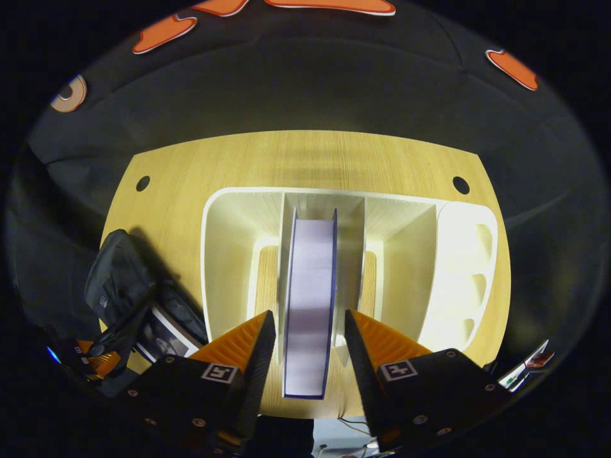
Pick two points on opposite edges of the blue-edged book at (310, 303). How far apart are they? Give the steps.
Physical size ~ 3.0 cm
Endpoints: (286, 302), (333, 305)
Size in the image = sqrt((333 - 286)**2 + (305 - 302)**2) = 47 px
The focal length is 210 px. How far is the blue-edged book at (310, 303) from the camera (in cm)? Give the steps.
Depth = focal length * physical size / size in the image = 210 * 3.0 / 47 = 13.4 cm
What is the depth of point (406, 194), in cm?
37.5
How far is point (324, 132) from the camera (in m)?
0.428
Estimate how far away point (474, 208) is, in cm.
17.6
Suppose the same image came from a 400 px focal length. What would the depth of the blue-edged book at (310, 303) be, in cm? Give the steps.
Depth = focal length * physical size / size in the image = 400 * 3.0 / 47 = 25.5 cm
